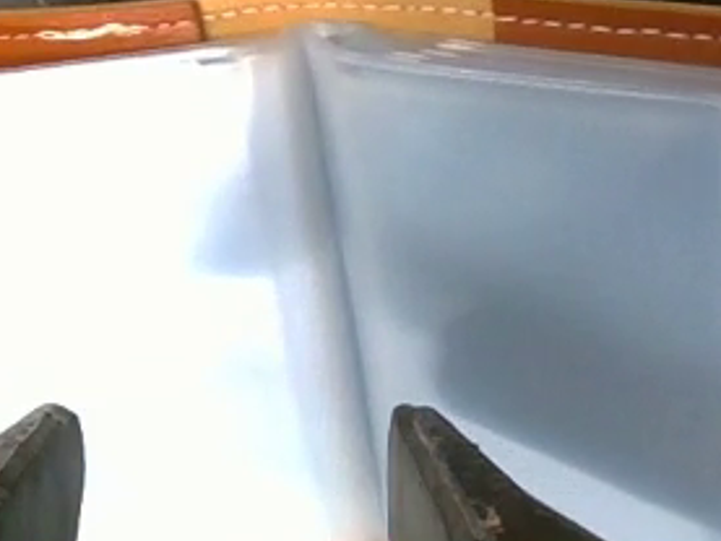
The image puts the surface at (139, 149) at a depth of 6.2 inches.
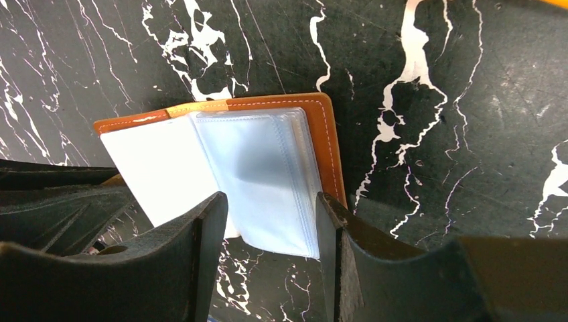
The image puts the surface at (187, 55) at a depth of 6.0 inches.
